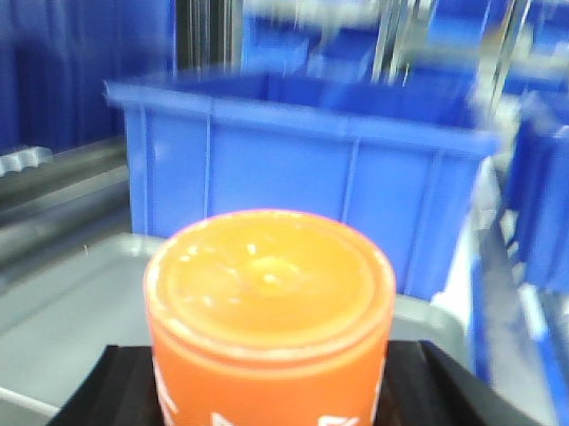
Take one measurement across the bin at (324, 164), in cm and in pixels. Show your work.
Physical size ~ 32.4 cm
Opposite edges: (125, 118), (470, 198)
Apparent size = sqrt((470 - 125)**2 + (198 - 118)**2) = 354 px
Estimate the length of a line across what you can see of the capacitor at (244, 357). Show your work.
Physical size ~ 3.9 cm
Opposite edges: (153, 357), (384, 357)
Apparent size = 384 - 153 = 231 px
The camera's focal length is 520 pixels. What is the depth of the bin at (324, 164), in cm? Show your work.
Distance = focal length * physical size / apparent size = 520 * 32.4 / 354 = 47.6 cm
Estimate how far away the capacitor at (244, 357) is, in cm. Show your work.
Distance = focal length * physical size / apparent size = 520 * 3.9 / 231 = 8.8 cm
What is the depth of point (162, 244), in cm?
54.6
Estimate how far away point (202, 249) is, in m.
0.099
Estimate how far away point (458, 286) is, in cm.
53.3
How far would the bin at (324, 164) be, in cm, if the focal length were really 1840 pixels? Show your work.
Distance = focal length * physical size / apparent size = 1840 * 32.4 / 354 = 168.4 cm
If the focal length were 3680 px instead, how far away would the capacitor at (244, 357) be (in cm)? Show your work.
Distance = focal length * physical size / apparent size = 3680 * 3.9 / 231 = 62.1 cm
